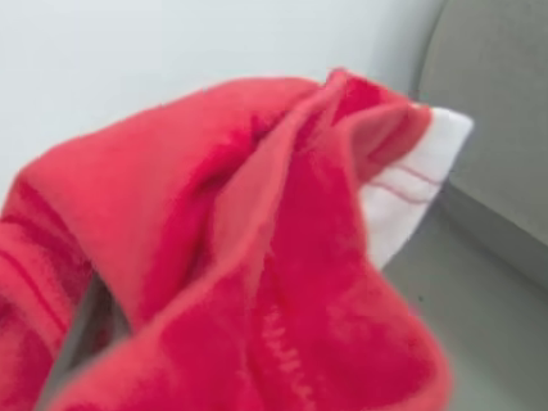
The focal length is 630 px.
Report the depth value at the point at (472, 197). Measure in cm. Round it.
=> about 61 centimetres
Depth check: is the point at (436, 41) in front of the point at (103, 113) from the camera's point of view?
=> nope
distance camera the point at (503, 213)
Measure in cm. Round it.
=> about 59 centimetres
Distance of the point at (131, 31) from the lens in cm? Round it.
=> about 43 centimetres
Who is nearer to the camera, the point at (58, 81) or the point at (456, 75)?
=> the point at (58, 81)
Taking depth into account, what's the distance between the point at (503, 213) and the point at (131, 31) in cm? Round it.
=> about 36 centimetres
